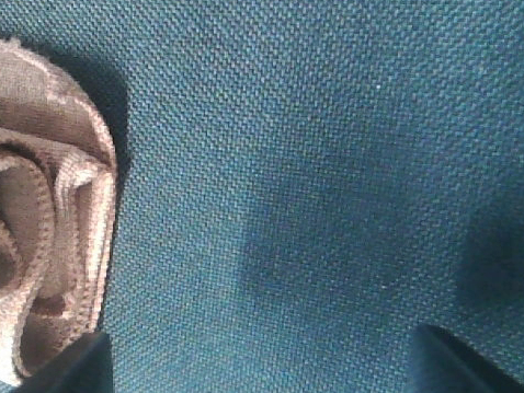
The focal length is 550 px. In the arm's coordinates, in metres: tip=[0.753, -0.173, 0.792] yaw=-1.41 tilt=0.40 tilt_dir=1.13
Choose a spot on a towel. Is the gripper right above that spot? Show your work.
Towel: pixel (10, 161)
Spot straight below the gripper: (289, 327)
Gap right in the image: about -0.068 m
Gap up in the image: about 0.043 m
Image right, in the arm's axes = (cos(yaw), sin(yaw)) = (cos(-1.41), sin(-1.41)) = (0.160, -0.987)
Image up, in the arm's axes = (-sin(yaw), cos(yaw)) = (0.987, 0.160)
Move = gap right * image right + gap up * image up = -0.068 * (0.160, -0.987) + 0.043 * (0.987, 0.160) = (0.032, 0.074) m
New position = tip + move = (0.753, -0.173) + (0.032, 0.074) = (0.785, -0.099) m
Length of the move = sqrt(0.032^2 + 0.074^2) = 0.081 m
Lined up (within 0.02 m)? 0.081 >= 0.02, so no
